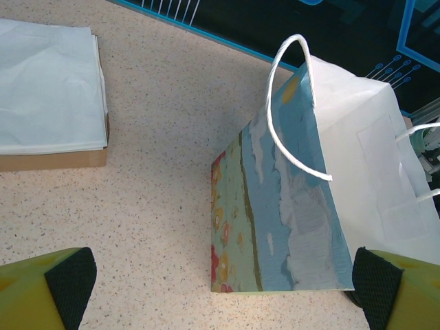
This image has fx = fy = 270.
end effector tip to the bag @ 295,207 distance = 15.6 cm
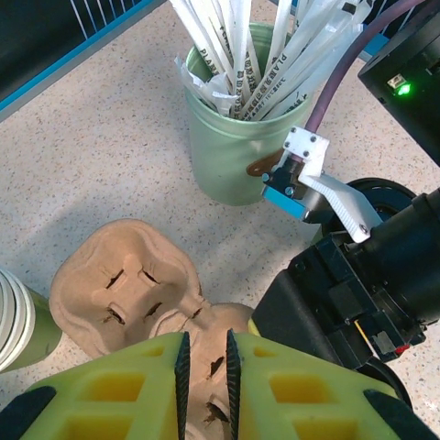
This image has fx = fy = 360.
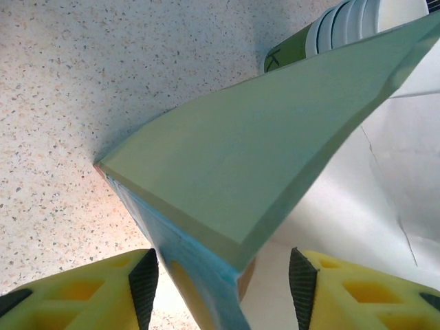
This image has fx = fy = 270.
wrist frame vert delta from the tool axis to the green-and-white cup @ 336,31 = Up by 7.1 cm
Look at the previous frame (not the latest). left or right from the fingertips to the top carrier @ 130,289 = Left
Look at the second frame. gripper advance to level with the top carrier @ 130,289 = 18.7 cm
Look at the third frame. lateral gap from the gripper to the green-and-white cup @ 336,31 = Right by 10.5 cm
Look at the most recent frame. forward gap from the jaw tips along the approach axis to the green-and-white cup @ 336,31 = 21.6 cm
